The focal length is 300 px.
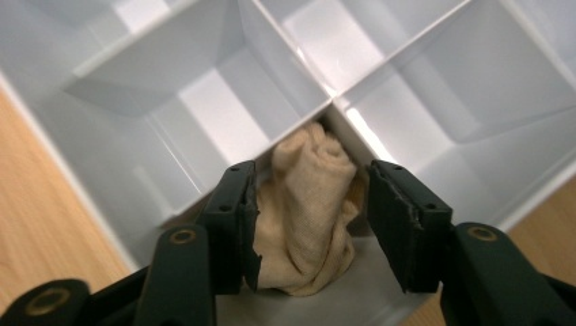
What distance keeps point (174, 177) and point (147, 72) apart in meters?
0.05

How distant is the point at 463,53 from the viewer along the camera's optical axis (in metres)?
0.14

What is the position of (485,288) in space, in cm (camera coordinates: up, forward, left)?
(-2.1, 5.0, -3.4)

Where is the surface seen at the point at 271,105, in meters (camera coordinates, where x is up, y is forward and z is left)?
(0.032, 0.162, 0.009)

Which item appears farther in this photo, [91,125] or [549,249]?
[549,249]

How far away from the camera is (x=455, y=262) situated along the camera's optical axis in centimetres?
6.3

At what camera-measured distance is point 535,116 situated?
0.433 feet

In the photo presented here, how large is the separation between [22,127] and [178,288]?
0.569 ft

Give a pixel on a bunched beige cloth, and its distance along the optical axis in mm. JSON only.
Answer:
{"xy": [309, 179], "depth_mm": 110}

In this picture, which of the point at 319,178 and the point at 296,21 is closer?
the point at 319,178

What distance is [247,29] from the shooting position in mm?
140

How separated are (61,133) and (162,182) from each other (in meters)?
0.06

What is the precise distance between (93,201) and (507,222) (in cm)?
11.6

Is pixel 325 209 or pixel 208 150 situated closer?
pixel 325 209

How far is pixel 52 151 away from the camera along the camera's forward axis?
0.262ft

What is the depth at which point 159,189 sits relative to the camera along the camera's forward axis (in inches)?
5.21

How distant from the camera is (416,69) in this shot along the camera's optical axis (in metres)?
0.17

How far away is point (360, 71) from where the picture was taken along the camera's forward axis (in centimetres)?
16.7
